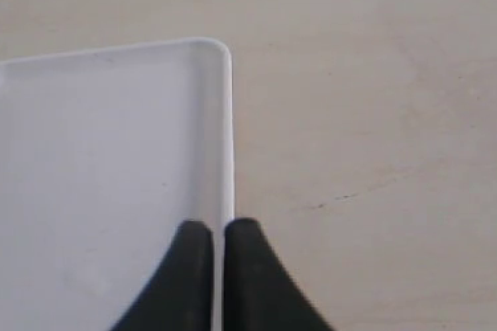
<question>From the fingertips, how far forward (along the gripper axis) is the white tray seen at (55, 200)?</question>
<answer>roughly 24.1 centimeters</answer>
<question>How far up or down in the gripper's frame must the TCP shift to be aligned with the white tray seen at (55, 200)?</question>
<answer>12.2 centimeters down</answer>
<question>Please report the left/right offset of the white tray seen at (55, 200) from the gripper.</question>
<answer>9.6 centimeters left</answer>
